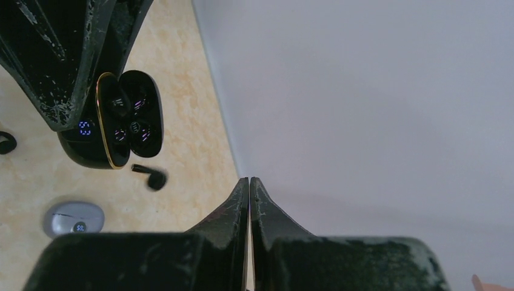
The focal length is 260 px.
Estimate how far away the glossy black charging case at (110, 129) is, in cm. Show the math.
Real span ≈ 5.1 cm
Endpoints: (106, 72), (113, 168)
Span in pixels = sqrt((113 - 106)^2 + (168 - 72)^2) = 96 px
Depth = focal length * real span / span in pixels = 260 * 5.1 / 96 = 13.8 cm
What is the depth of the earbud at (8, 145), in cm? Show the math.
Real span ≈ 2.2 cm
Endpoints: (8, 133), (8, 153)
Span in pixels = 153 - 133 = 20 px
Depth = focal length * real span / span in pixels = 260 * 2.2 / 20 = 28.6 cm
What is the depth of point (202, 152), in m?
0.552
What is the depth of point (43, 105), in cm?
12.0
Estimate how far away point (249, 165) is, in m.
0.670
